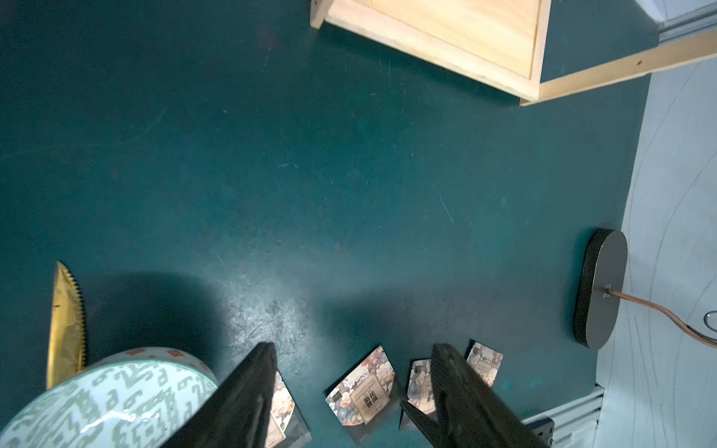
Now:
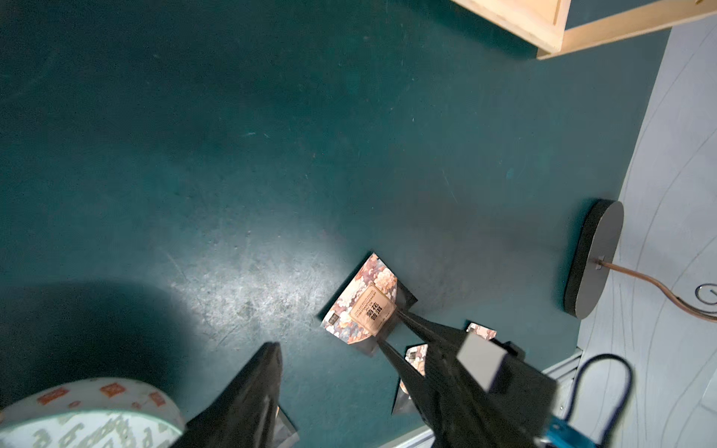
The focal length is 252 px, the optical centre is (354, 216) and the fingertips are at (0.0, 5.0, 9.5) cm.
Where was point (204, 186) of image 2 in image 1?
[248, 203]
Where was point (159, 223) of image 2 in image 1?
[213, 230]
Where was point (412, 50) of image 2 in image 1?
[409, 102]
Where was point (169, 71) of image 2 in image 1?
[232, 120]
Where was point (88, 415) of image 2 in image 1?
[162, 363]
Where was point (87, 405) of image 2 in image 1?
[161, 358]
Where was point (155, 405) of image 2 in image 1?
[204, 369]
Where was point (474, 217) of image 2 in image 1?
[472, 240]
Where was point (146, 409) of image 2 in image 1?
[198, 369]
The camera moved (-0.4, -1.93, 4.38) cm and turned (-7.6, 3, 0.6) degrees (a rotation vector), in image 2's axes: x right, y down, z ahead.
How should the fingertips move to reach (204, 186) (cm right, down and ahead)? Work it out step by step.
In image 1: (248, 203)
Lens distortion: small
With the camera's turn undone = (248, 203) rotated by (7.6, -3, -0.6) degrees = (230, 170)
Shift in x = 230 − 204 = 26 px
Pixels from centre = 230 − 354 = -124 px
Depth = (focal length × move right − pixels from centre × move ahead) / shift = (252 × (-0.4) − (-124) × 4.38) / 26 = (-100.8 − (-543.12)) / 26 = 442.32 / 26 = 17.0 cm
Right of the camera = (x − centre x) × depth / focal length = (204 − 354) × 17.0 / 252 = -10.1 cm
Down from the camera = (y − centre y) × depth / focal length = (186 − 216) × 17.0 / 252 = -2.0 cm
Offset = (right, down, depth) − fingertips = (-10.1, -2.0, 17.0) − (0.0, 5.0, 9.5) = (-10.1, -7.0, 7.5) cm
Is that point where the fingertips would close? no
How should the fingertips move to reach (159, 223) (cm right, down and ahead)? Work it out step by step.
In image 1: (213, 230)
Lens distortion: small
With the camera's turn undone = (213, 230) rotated by (7.6, -3, -0.6) degrees = (195, 198)
Shift in x = 195 − 159 = 36 px
Pixels from centre = 195 − 354 = -159 px
Depth = (focal length × move right − pixels from centre × move ahead) / shift = (252 × (-0.4) − (-159) × 4.38) / 36 = (-100.8 − (-696.42)) / 36 = 595.62 / 36 = 16.5 cm
Right of the camera = (x − centre x) × depth / focal length = (159 − 354) × 16.5 / 252 = -12.8 cm
Down from the camera = (y − centre y) × depth / focal length = (223 − 216) × 16.5 / 252 = 0.5 cm
Offset = (right, down, depth) − fingertips = (-12.8, 0.5, 16.5) − (0.0, 5.0, 9.5) = (-12.8, -4.5, 7.0) cm
Is that point where the fingertips would close? no
